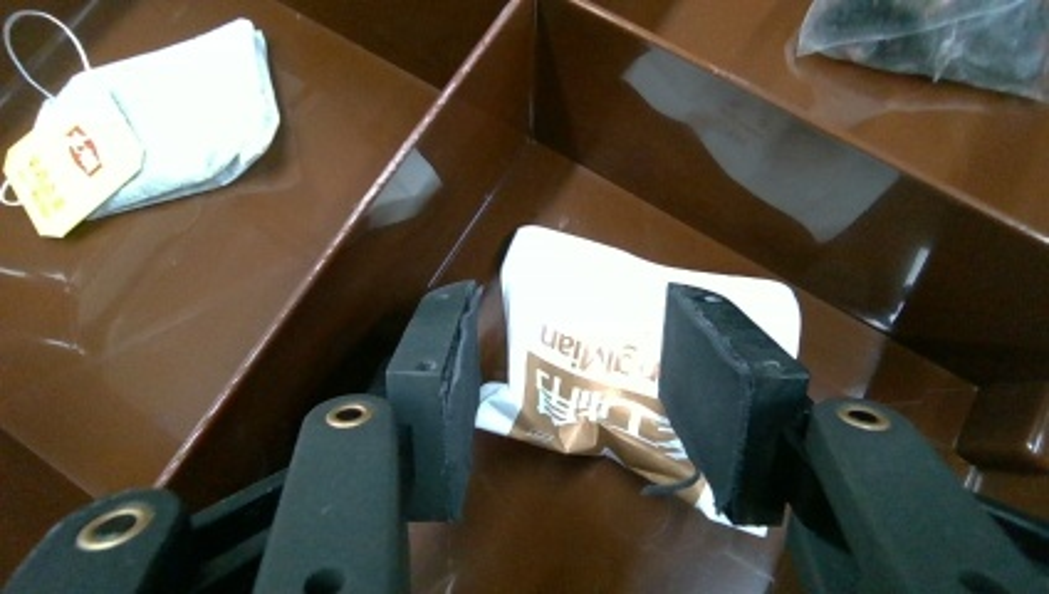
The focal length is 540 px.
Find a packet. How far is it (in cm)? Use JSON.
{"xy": [577, 404], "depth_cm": 10.6}
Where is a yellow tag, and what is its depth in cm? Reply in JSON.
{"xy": [75, 159], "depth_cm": 12.7}
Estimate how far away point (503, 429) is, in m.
0.102
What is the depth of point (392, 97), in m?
0.137
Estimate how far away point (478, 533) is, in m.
0.113
